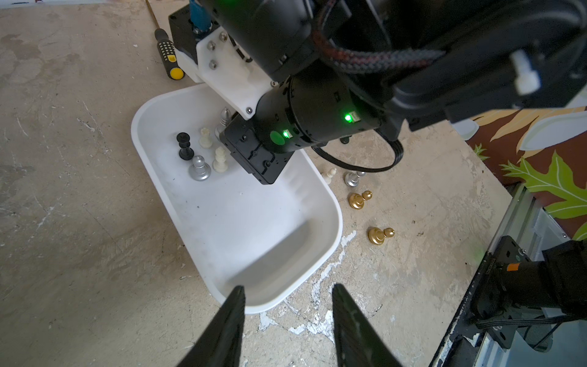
Looking at this photo's reflection in a mirror, which side of the picture is the silver pawn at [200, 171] on, right or left?
a) right
b) left
a
If the image were rotated a full 360 degrees, which side would the silver pawn be on, left or right?
a) left
b) right
a
